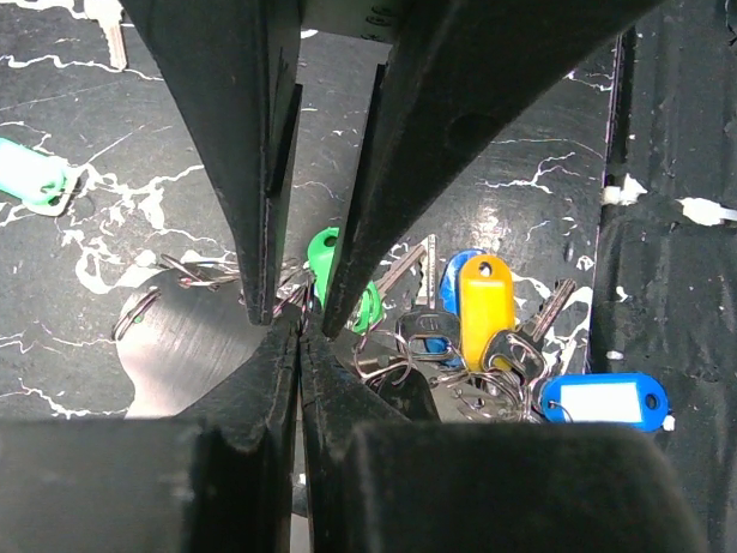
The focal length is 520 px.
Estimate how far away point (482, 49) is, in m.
0.065
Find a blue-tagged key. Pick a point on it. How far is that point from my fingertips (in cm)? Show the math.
Where the fingertips would meet: at (297, 332), depth: about 14.9 cm
Blue-tagged key: at (599, 397), depth: about 19.4 cm
Ahead = object depth - fingertip depth = 19.4 - 14.9 = 4.5 cm
Right of the fingertips: about 11.4 cm
Down from the fingertips: about 3.0 cm
Distance = sqrt(ahead^2 + right^2 + down^2) = sqrt(4.5^2 + 11.4^2 + 3.0^2) = 12.6 cm
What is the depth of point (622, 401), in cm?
19.4
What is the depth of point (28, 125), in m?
0.247
